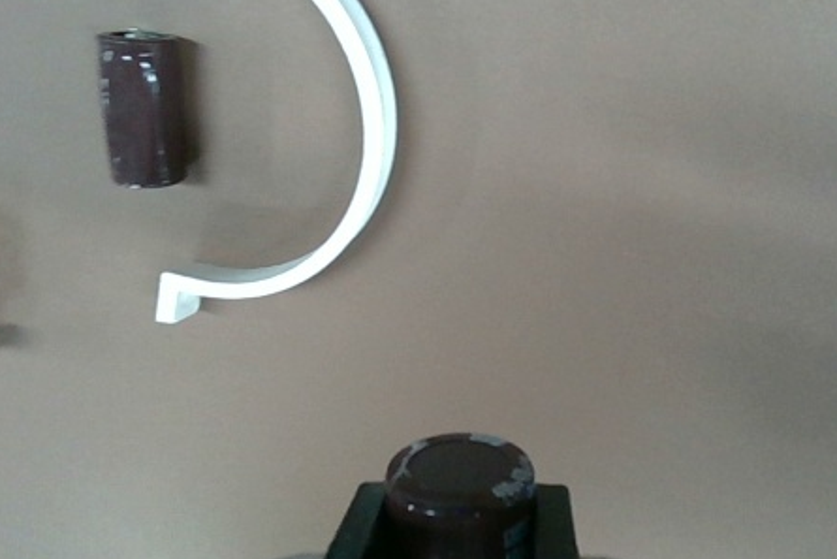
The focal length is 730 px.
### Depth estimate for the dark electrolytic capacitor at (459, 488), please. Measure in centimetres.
~13.9 centimetres

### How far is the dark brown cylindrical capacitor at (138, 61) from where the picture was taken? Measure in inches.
~11.4 inches

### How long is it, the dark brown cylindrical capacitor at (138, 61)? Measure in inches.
~2.5 inches

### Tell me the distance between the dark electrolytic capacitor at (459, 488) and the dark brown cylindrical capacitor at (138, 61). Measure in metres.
~0.242 metres

